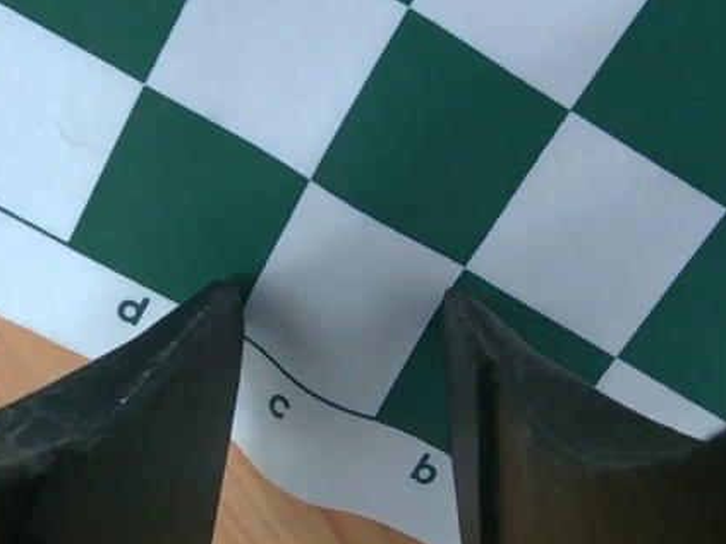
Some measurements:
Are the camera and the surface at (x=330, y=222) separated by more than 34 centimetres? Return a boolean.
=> false
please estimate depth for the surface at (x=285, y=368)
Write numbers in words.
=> sixteen centimetres
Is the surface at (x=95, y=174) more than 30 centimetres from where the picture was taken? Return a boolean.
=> false
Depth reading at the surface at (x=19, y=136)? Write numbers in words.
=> fourteen centimetres
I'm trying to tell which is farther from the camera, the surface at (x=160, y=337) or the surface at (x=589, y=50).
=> the surface at (x=589, y=50)
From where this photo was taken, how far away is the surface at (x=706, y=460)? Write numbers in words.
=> four centimetres
